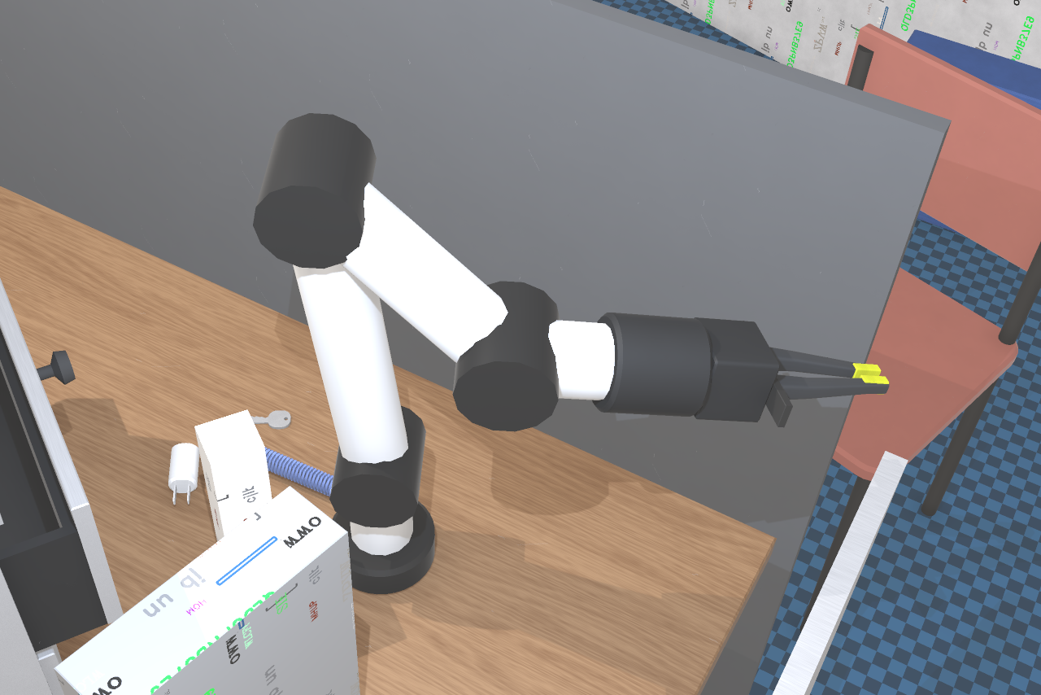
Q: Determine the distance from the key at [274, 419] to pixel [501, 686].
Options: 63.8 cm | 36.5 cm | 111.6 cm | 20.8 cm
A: 36.5 cm
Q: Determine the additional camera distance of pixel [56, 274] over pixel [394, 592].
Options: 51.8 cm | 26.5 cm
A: 26.5 cm
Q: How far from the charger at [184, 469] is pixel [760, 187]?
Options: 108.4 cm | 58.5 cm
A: 58.5 cm
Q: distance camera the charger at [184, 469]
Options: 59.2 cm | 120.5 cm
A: 120.5 cm
